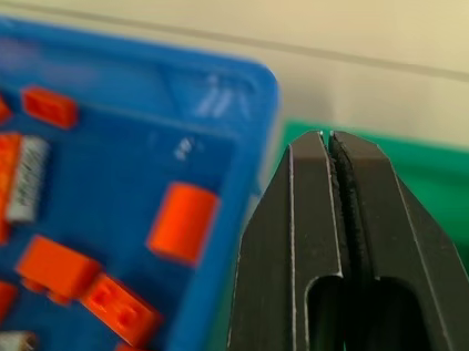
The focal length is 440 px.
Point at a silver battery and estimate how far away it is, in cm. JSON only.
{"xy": [23, 205], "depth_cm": 23.2}
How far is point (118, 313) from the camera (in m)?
0.195
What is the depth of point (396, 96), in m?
0.258
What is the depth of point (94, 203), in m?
0.232
